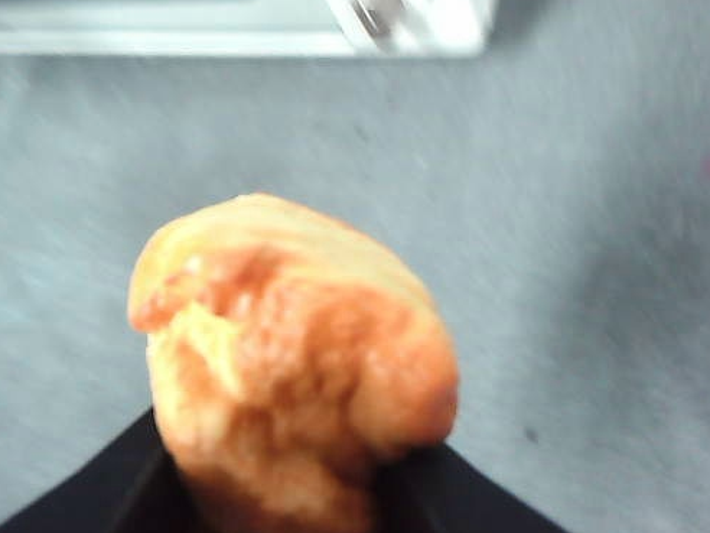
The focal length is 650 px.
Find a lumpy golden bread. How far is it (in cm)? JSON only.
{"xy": [290, 380], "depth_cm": 7.9}
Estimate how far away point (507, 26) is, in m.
0.325
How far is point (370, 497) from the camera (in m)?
0.090
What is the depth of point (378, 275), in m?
0.090
